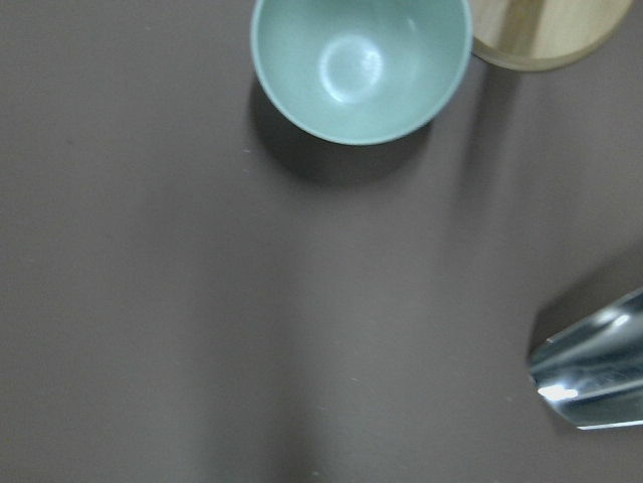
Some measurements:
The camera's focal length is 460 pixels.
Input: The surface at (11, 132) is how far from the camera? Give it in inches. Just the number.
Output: 13.6
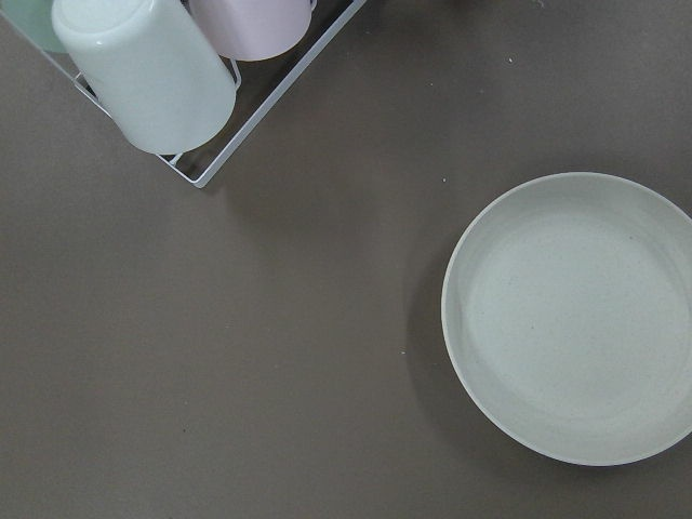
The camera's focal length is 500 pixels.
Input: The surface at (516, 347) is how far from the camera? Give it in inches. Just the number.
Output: 14.2
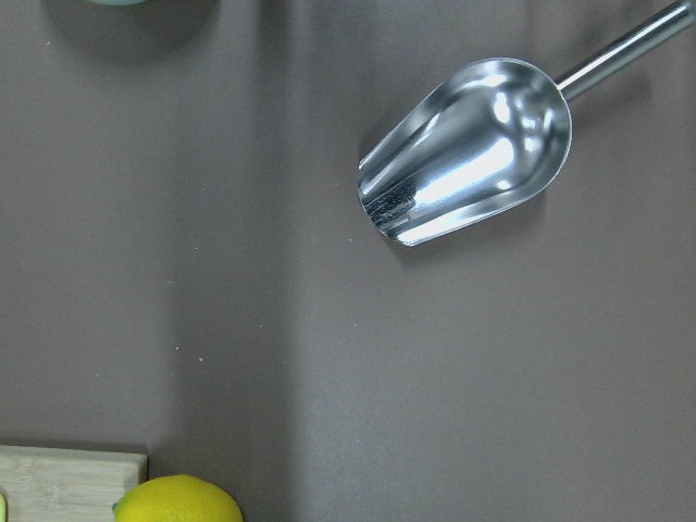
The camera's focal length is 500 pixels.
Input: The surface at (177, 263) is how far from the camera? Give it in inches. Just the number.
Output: 14.7
